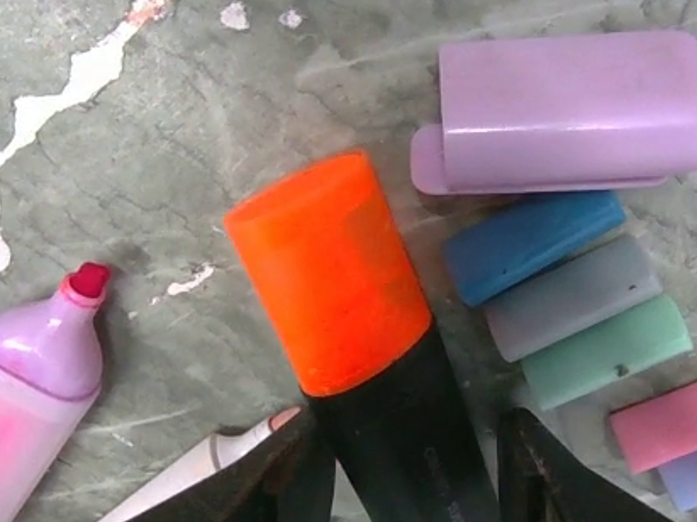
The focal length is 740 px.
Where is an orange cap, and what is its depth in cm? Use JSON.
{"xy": [312, 233], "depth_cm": 11.0}
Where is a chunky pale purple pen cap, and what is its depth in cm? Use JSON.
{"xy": [582, 112], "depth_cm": 10.0}
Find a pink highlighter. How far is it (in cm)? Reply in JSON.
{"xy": [19, 392], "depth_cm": 13.1}
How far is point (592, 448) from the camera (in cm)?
15.6
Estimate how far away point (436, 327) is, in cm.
13.2
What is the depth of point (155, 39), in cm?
11.5
